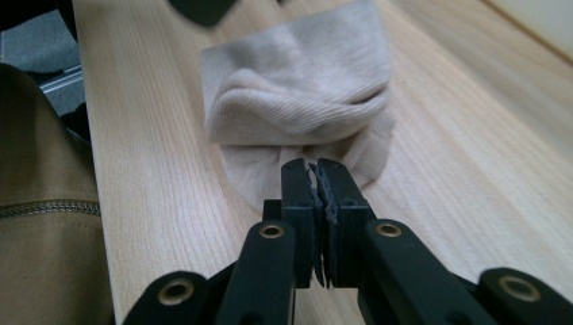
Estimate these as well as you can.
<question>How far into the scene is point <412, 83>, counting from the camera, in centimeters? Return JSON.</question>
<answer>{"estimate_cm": 15.0}</answer>
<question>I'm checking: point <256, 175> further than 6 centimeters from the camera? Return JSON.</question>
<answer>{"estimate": true}</answer>
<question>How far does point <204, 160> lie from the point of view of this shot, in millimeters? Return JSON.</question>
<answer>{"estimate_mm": 141}</answer>
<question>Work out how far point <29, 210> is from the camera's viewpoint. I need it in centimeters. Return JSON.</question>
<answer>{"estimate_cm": 14.5}</answer>
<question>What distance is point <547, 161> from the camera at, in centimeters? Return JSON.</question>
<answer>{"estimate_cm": 12.2}</answer>
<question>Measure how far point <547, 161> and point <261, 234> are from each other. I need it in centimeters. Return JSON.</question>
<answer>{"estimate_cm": 13.0}</answer>
